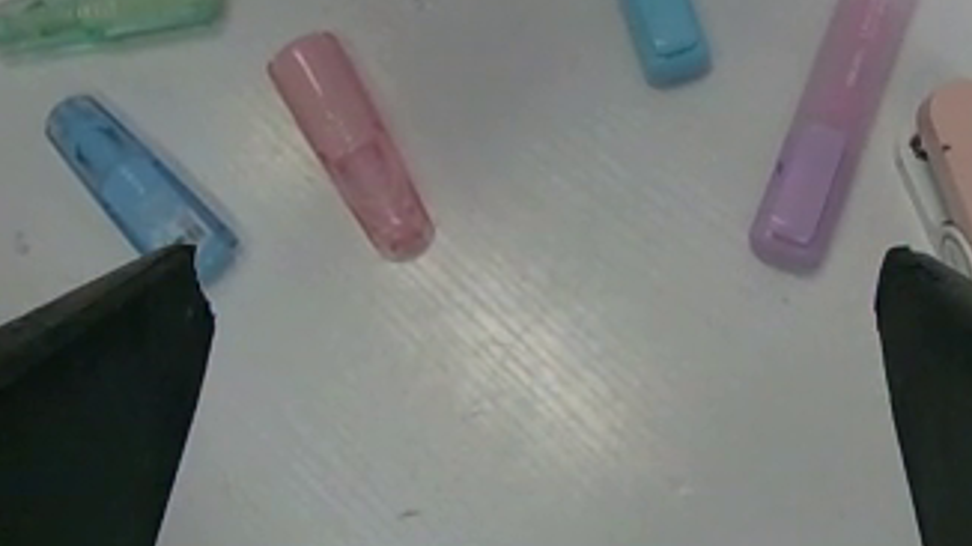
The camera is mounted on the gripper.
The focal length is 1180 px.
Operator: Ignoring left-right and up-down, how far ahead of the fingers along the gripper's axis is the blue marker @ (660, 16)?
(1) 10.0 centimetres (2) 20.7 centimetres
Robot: 2
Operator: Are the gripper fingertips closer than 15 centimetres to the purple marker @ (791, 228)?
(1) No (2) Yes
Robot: 1
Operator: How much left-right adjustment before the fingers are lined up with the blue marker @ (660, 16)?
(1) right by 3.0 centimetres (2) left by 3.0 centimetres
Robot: 1
